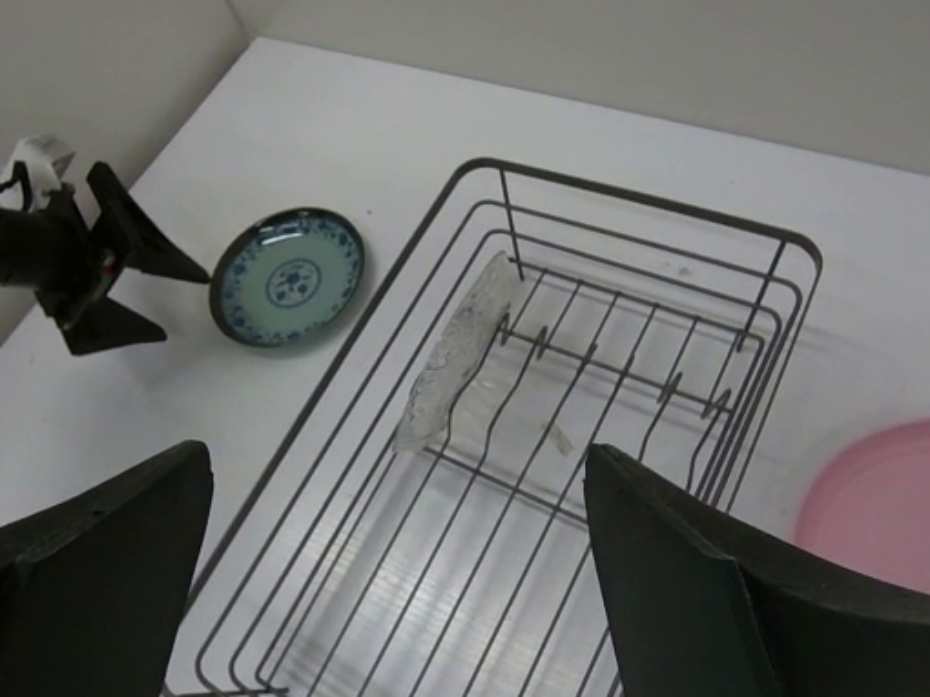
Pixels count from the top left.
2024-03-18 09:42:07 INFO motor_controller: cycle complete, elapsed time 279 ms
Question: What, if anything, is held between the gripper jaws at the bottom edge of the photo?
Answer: The jaws at the bottom edge are open and hold nothing.

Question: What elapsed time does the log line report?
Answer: The log line reports an elapsed time of 279 ms.

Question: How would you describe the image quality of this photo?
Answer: Slightly soft, with fairly dim lighting.

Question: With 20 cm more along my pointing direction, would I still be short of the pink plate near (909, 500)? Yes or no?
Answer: No

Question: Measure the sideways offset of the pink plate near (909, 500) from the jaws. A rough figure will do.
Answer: 30 cm to the right

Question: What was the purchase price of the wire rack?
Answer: The photo cannot show its price.

